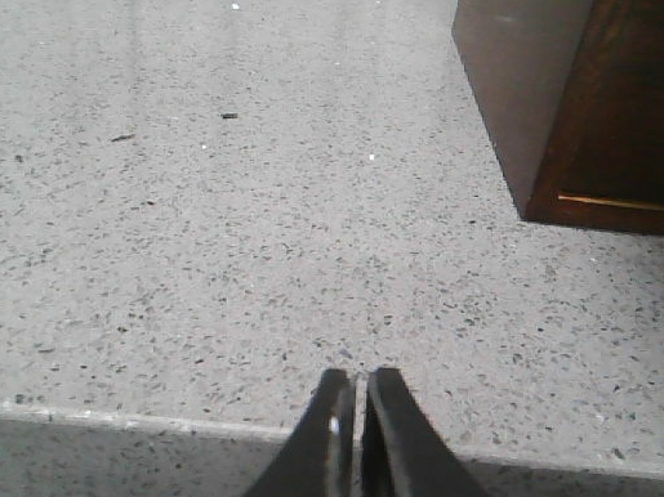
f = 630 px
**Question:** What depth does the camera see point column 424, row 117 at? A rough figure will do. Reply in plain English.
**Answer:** The depth of point column 424, row 117 is 33 cm.

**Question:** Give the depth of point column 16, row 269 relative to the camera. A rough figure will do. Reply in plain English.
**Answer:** Point column 16, row 269 has a depth from the camera of 20 cm.

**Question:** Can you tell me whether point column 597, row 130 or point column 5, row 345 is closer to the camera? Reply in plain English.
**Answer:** Comparing point column 597, row 130 and point column 5, row 345, the smaller distance from the camera belongs to point column 5, row 345.

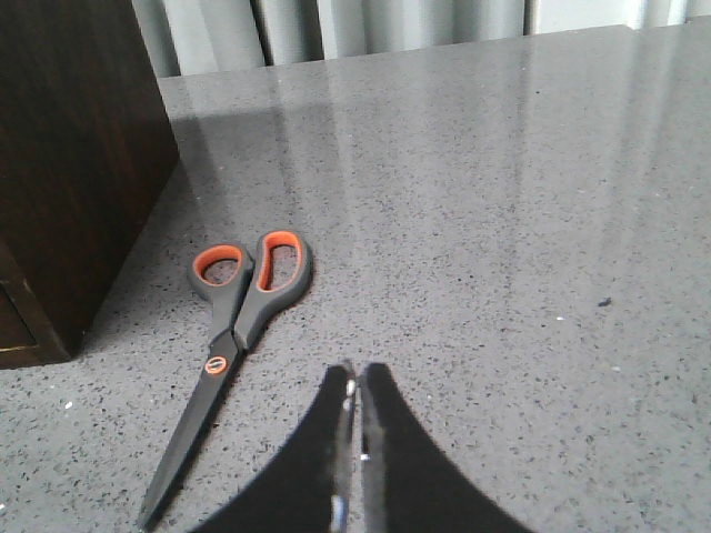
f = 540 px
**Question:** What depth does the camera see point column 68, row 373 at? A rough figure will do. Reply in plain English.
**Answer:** The depth of point column 68, row 373 is 29 cm.

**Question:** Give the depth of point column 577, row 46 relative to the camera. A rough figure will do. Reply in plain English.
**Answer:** Point column 577, row 46 has a depth from the camera of 64 cm.

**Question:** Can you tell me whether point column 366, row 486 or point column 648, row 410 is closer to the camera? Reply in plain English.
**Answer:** Comparing point column 366, row 486 and point column 648, row 410, the smaller distance from the camera belongs to point column 366, row 486.

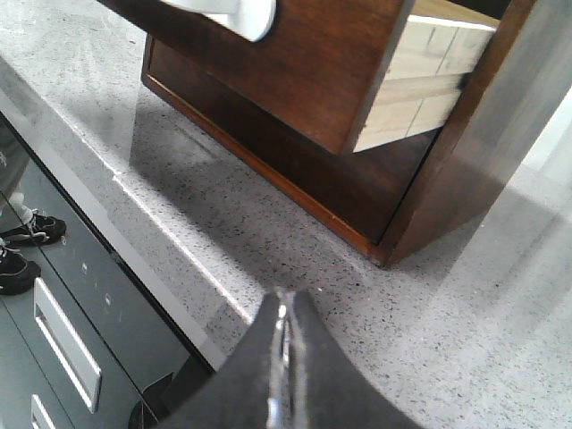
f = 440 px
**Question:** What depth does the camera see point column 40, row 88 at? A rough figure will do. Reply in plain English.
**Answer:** The depth of point column 40, row 88 is 41 cm.

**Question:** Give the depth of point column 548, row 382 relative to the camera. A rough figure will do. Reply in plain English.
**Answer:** Point column 548, row 382 has a depth from the camera of 29 cm.

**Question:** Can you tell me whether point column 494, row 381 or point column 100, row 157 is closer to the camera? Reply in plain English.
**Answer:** Comparing point column 494, row 381 and point column 100, row 157, the smaller distance from the camera belongs to point column 494, row 381.

